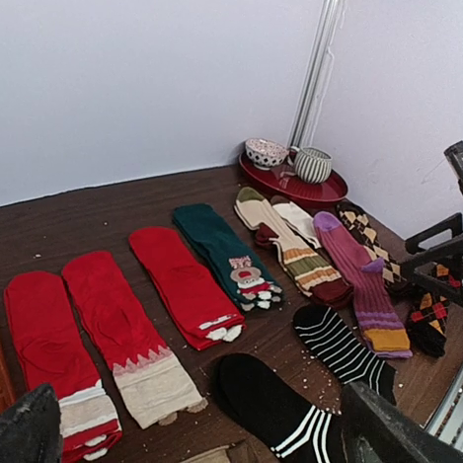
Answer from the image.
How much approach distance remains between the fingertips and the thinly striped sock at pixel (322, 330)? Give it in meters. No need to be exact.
Looks like 0.28 meters.

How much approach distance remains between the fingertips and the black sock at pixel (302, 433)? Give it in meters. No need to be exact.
Looks like 0.13 meters.

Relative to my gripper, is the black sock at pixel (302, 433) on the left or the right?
Going by the photo, right.

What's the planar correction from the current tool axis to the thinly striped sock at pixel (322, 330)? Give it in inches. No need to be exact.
Aligning the claw with the thinly striped sock at pixel (322, 330) in the tool frame takes 7 inches to the right and 9 inches down.

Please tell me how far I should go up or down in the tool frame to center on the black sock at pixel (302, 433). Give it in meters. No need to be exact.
The TCP, moving up or down in the gripper's own frame to center on the black sock at pixel (302, 433), needs to go 0.25 meters down.

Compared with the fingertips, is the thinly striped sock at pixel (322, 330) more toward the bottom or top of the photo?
The thinly striped sock at pixel (322, 330) is closer to the top edge than the fingertips.

